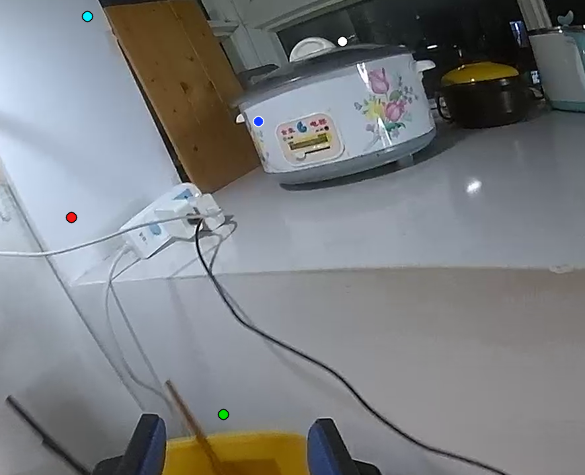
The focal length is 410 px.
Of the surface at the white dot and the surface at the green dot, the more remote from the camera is the surface at the white dot.
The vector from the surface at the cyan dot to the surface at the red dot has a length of forty centimetres.
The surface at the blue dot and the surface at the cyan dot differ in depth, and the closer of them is the surface at the blue dot.
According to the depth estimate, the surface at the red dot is fifty-seven centimetres from the camera.
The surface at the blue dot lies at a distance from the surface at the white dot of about sixty centimetres.
